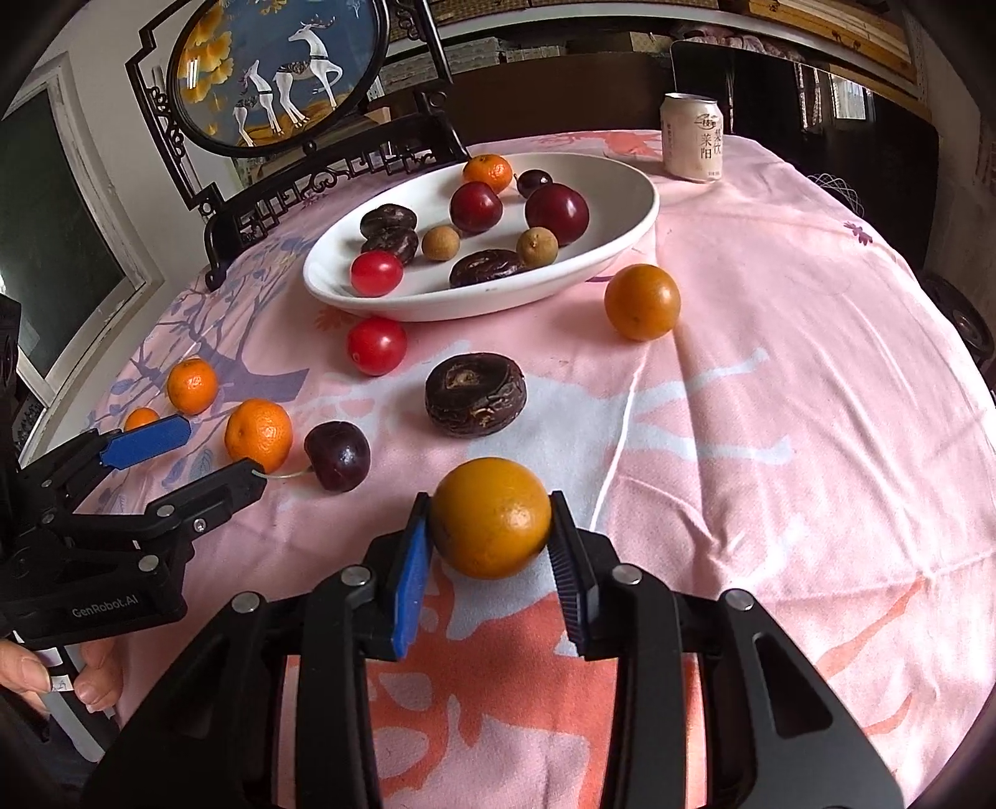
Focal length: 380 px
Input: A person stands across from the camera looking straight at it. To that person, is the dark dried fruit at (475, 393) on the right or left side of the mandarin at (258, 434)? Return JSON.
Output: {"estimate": "left"}
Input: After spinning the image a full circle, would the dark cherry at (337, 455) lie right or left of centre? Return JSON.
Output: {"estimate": "left"}
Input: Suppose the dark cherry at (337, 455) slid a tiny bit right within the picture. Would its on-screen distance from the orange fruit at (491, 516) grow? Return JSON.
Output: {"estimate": "no"}
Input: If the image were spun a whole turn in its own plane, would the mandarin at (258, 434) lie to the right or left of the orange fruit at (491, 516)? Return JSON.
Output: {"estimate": "left"}
